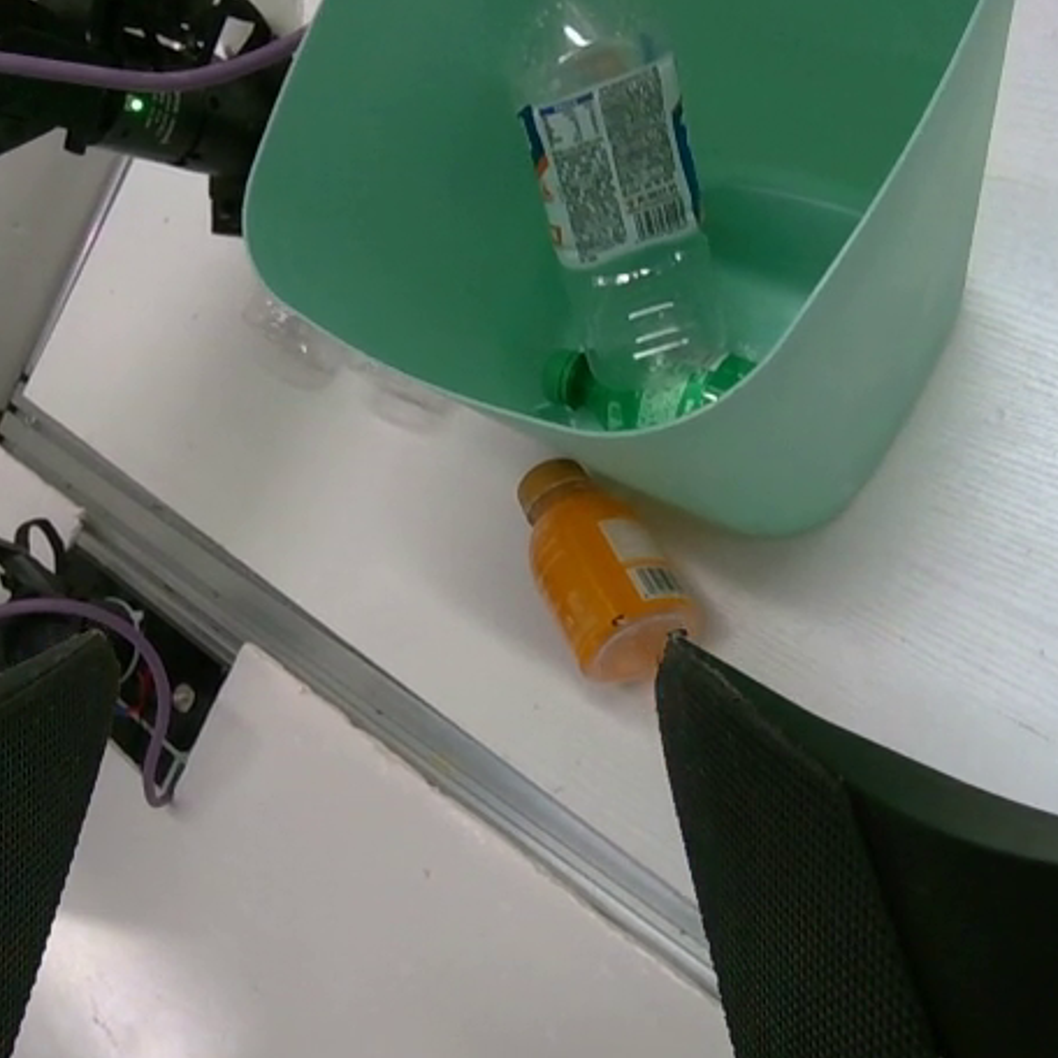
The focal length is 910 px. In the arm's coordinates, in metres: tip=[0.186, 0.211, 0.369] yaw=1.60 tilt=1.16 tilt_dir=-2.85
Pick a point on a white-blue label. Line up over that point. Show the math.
White-blue label: pixel (620, 175)
Going straight down, the gripper lands at: (776, 707)
Error right in the image ≈ -0.019 m
Error up in the image ≈ 0.210 m
Image right, in the arm's axes = (cos(yaw), sin(yaw)) = (cos(1.60), sin(1.60)) = (-0.029, 1.000)
Image up, in the arm's axes = (-sin(yaw), cos(yaw)) = (-1.000, -0.029)
Move = error right * image right + error up * image up = -0.019 * (-0.029, 1.000) + 0.210 * (-1.000, -0.029) = (-0.209, -0.025) m
Target = tip + move = (0.186, 0.211) + (-0.209, -0.025) = (-0.023, 0.186) m
Length of the move = sqrt((-0.209)^2 + (-0.025)^2) = 0.210 m
Lined up already (within 0.02 m)? 0.210 >= 0.02, so no
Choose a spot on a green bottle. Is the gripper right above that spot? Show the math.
Green bottle: pixel (604, 390)
Going straight down, the gripper lands at: (776, 707)
Error right in the image ≈ -0.060 m
Error up in the image ≈ 0.154 m
Image right, in the arm's axes = (cos(yaw), sin(yaw)) = (cos(1.60), sin(1.60)) = (-0.029, 1.000)
Image up, in the arm's axes = (-sin(yaw), cos(yaw)) = (-1.000, -0.029)
Move = error right * image right + error up * image up = -0.060 * (-0.029, 1.000) + 0.154 * (-1.000, -0.029) = (-0.152, -0.064) m
Target = tip + move = (0.186, 0.211) + (-0.152, -0.064) = (0.034, 0.147) m
Length of the move = sqrt((-0.152)^2 + (-0.064)^2) = 0.165 m
Lined up (within 0.02 m)? 0.165 >= 0.02, so no
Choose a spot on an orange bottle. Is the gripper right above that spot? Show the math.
Orange bottle: pixel (609, 585)
Going straight down, the gripper lands at: (776, 707)
Error right in the image ≈ -0.060 m
Error up in the image ≈ 0.056 m
Image right, in the arm's axes = (cos(yaw), sin(yaw)) = (cos(1.60), sin(1.60)) = (-0.029, 1.000)
Image up, in the arm's axes = (-sin(yaw), cos(yaw)) = (-1.000, -0.029)
Move = error right * image right + error up * image up = -0.060 * (-0.029, 1.000) + 0.056 * (-1.000, -0.029) = (-0.054, -0.062) m
Target = tip + move = (0.186, 0.211) + (-0.054, -0.062) = (0.132, 0.149) m
Length of the move = sqrt((-0.054)^2 + (-0.062)^2) = 0.082 m
Lined up (within 0.02 m)? 0.082 >= 0.02, so no
